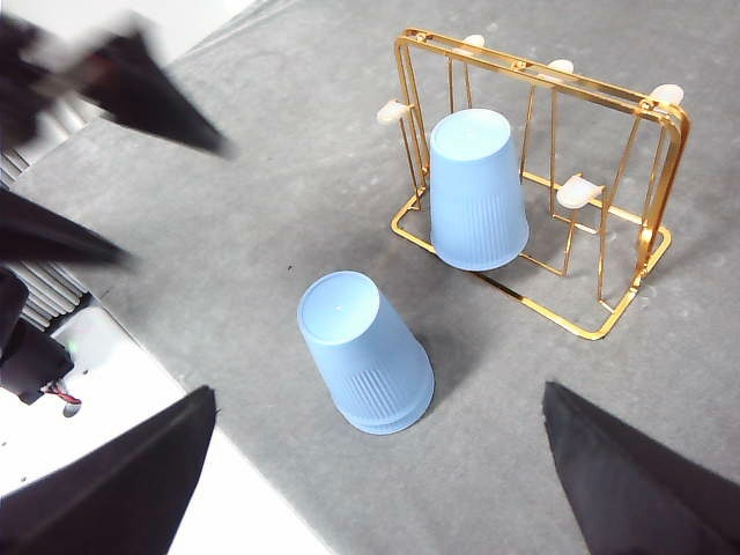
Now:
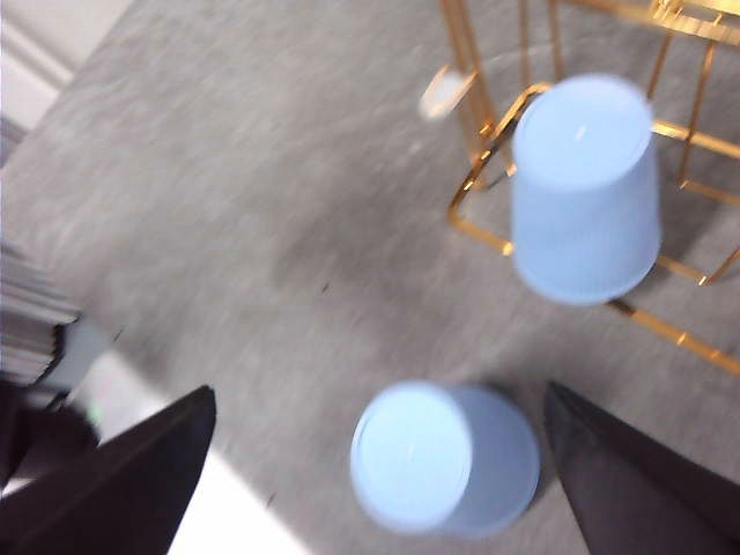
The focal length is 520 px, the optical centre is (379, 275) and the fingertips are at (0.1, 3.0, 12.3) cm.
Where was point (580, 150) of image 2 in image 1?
[468, 141]
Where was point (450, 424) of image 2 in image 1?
[369, 287]
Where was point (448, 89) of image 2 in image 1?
[394, 109]
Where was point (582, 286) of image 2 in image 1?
[471, 256]
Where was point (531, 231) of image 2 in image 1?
[441, 204]
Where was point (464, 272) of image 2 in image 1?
[397, 262]
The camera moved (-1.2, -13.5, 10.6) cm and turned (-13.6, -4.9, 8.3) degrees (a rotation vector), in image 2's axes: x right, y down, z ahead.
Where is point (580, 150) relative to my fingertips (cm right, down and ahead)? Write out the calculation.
Match in image 1: (468, 141)
Lens distortion: small
Without the rotation = (468, 141) rotated by (13.6, 4.9, -8.3) degrees = (494, -23)
Disparity in y = -23 - 150 = -173 px
Pixels from centre = -23 - 275 = -298 px
Depth = (focal length * move down - pixels from centre * move ahead) / disparity = (520 * (-13.5) - (-298) * 10.6) / (-173) = (-7020 - (-3158.8)) / (-173) = -3861.2 / (-173) = 22.3 cm
Right of the camera = (x - centre x) * depth / focal length = (580 - 379) * 22.3 / 520 = 8.6 cm
Down from the camera = (y - centre y) * depth / focal length = (150 - 275) * 22.3 / 520 = -5.4 cm
From the fingertips = (right, down, depth) - fingertips = (8.6, -5.4, 22.3) - (0.1, 3.0, 12.3) = (8.5, -8.4, 10.0) cm
If I closed now, would that point be between the fingertips? no
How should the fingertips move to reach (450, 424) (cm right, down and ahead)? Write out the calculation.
Match in image 1: (369, 287)
Lens distortion: small
Without the rotation = (369, 287) rotated by (13.6, 4.9, -8.3) degrees = (407, 160)
Disparity in y = 160 - 424 = -264 px
Pixels from centre = 160 - 275 = -115 px
Depth = (focal length * move down - pixels from centre * move ahead) / disparity = (520 * (-13.5) - (-115) * 10.6) / (-264) = (-7020 - (-1219)) / (-264) = -5801 / (-264) = 22.0 cm
Right of the camera = (x - centre x) * depth / focal length = (450 - 379) * 22.0 / 520 = 3.0 cm
Down from the camera = (y - centre y) * depth / focal length = (424 - 275) * 22.0 / 520 = 6.3 cm
From the fingertips = (right, down, depth) - fingertips = (3.0, 6.3, 22.0) - (0.1, 3.0, 12.3) = (2.9, 3.3, 9.7) cm
If I closed now, would that point be between the fingertips? no
